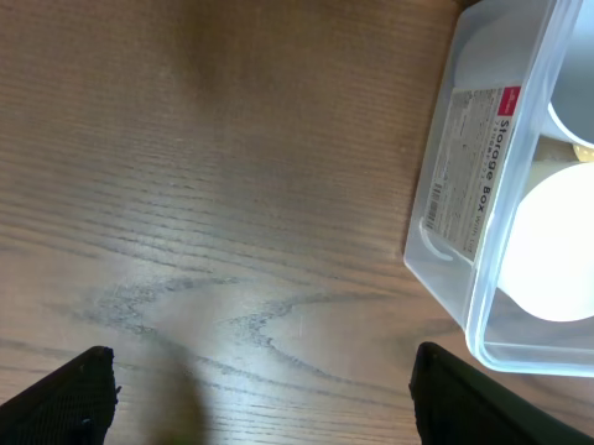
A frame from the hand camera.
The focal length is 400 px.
<question>Tell me whether the jaws would still fall short of the white cup at [576, 261] once pushed 0.2 m along their axis.</question>
<answer>No</answer>
<question>Tell me whether the jaws would still fall short of the container at [512, 37] once pushed 0.078 m along their axis.</question>
<answer>Yes</answer>
<question>Should the gripper go up or down in the onboard camera view so it's aimed squarely at the container at [512, 37]?</question>
<answer>Up</answer>
<question>The gripper needs to line up with the white cup at [576, 261]; what side-to-side move does that take?</question>
<answer>Right 0.15 m</answer>
<question>Is the container at [512, 37] on the gripper's right or left side?</question>
<answer>Right</answer>
